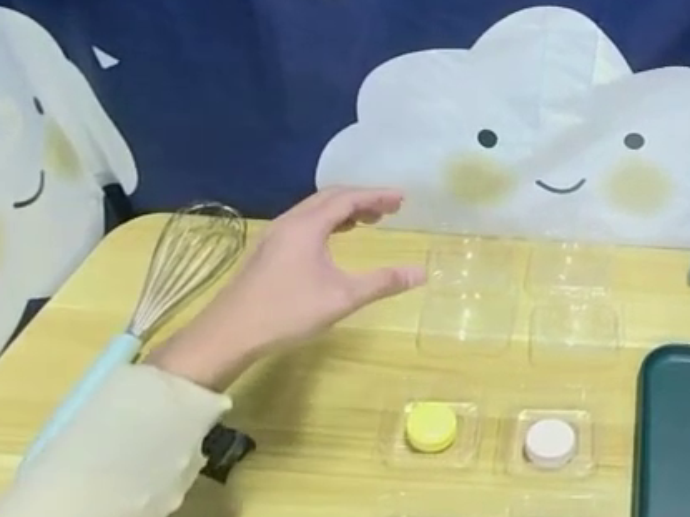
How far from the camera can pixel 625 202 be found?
687mm

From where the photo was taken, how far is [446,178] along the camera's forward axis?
2.380ft

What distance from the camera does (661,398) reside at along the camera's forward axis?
58.1cm

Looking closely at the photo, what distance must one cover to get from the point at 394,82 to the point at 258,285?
0.892 feet

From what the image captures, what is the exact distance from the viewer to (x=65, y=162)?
810 mm

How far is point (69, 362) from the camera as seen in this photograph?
2.356 feet

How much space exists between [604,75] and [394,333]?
0.298 metres

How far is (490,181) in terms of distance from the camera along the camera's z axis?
0.712 metres

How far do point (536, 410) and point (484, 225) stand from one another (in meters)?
0.214

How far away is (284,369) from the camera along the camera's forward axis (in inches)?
26.54

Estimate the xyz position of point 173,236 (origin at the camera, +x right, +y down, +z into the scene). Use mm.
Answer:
(-140, -24, 771)

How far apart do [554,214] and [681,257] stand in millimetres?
128

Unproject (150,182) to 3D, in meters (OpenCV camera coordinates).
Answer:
(-0.175, -0.084, 0.845)

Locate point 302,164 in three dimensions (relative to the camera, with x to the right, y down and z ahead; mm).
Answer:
(-39, -97, 771)

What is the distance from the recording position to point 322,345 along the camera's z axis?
692 mm

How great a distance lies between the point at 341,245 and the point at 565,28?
316 mm

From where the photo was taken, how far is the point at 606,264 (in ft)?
2.283
